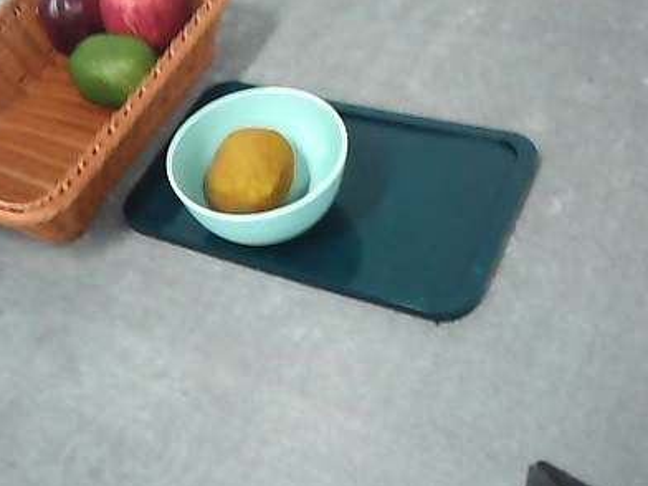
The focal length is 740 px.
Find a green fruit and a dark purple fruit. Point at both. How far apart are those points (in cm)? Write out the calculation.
Green fruit: at (109, 66), depth: about 57.3 cm
Dark purple fruit: at (68, 7), depth: about 60.9 cm
Difference in the image plane: about 7.2 cm
Depth difference = 60.9 - 57.3 = 3.6 cm
Straight-line distance = sqrt(difference in the image plane^2 + depth difference^2) = sqrt(7.2^2 + 3.6^2) = 8.0 cm
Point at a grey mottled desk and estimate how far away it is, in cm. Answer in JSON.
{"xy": [255, 412], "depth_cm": 44.7}
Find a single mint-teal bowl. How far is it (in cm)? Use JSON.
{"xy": [319, 182], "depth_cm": 50.6}
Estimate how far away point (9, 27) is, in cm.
63.3
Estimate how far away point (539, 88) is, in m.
0.55
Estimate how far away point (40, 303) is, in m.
0.53
